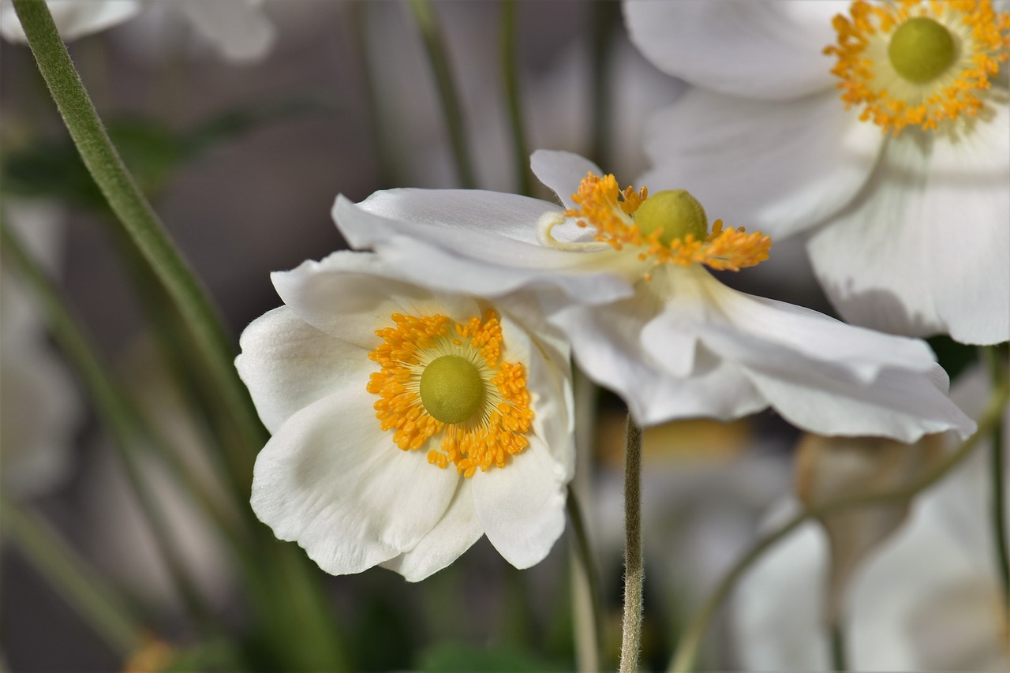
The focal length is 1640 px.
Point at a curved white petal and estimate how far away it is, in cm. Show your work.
Position in the image: (473, 244)
Edge pixels: (334, 211), (626, 282)
Apparent size = √((626 − 334)² + (282 − 211)²) = 301 px
Actual size ≈ 3.0 cm
Distance from the camera = focal length × actual size / apparent size = 1640 × 3.0 / 301 = 16.3 cm
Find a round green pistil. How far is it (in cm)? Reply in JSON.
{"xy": [671, 216], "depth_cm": 16.6}
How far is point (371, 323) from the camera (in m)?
0.178
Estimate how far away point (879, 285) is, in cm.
21.2
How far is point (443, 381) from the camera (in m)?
0.174
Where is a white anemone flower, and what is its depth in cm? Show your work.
Position in the image: (657, 302)
Edge pixels: (339, 196), (970, 428)
Apparent size = √((970 − 339)² + (428 − 196)²) = 672 px
Actual size ≈ 6.6 cm
Distance from the camera = focal length × actual size / apparent size = 1640 × 6.6 / 672 = 16.1 cm
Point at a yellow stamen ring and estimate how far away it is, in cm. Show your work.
Position in the image: (663, 226)
Edge pixels: (573, 197), (767, 258)
Apparent size = √((767 − 573)² + (258 − 197)²) = 203 px
Actual size ≈ 2.1 cm
Distance from the camera = focal length × actual size / apparent size = 1640 × 2.1 / 203 = 17.0 cm
